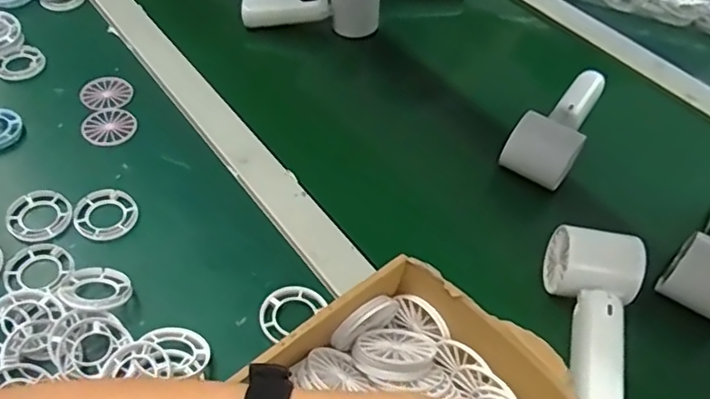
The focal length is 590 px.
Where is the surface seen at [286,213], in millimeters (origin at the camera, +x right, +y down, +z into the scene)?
(-62, 14, 515)

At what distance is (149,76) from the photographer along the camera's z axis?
614mm

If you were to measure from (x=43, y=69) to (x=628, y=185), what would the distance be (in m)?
0.810

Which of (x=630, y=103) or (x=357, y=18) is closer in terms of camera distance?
(x=357, y=18)

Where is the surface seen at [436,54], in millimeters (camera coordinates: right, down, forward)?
(153, -283, 1222)

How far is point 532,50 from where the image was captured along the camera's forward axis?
121.2cm

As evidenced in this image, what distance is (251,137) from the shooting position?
56.1 cm

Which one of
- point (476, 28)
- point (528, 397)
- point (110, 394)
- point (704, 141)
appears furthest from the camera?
point (476, 28)

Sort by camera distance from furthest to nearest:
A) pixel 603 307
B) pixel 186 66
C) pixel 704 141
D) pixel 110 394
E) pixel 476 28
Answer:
pixel 476 28, pixel 704 141, pixel 186 66, pixel 603 307, pixel 110 394

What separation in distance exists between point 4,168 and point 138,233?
15.1cm

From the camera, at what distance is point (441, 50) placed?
1217mm

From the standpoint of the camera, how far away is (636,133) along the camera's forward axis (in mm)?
930

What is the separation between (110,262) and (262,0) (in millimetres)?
368

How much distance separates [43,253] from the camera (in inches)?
17.42

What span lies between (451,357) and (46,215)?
353mm

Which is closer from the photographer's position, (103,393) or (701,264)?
(103,393)

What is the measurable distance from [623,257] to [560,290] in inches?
1.93

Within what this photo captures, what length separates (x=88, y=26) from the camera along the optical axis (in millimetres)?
658

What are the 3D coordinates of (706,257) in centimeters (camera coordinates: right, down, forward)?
(25.4, 4.5, 46.1)

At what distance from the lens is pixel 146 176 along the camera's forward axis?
52.1cm

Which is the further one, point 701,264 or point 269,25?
point 269,25

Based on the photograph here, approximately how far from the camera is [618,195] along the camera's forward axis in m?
0.939

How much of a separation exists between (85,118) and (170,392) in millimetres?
382
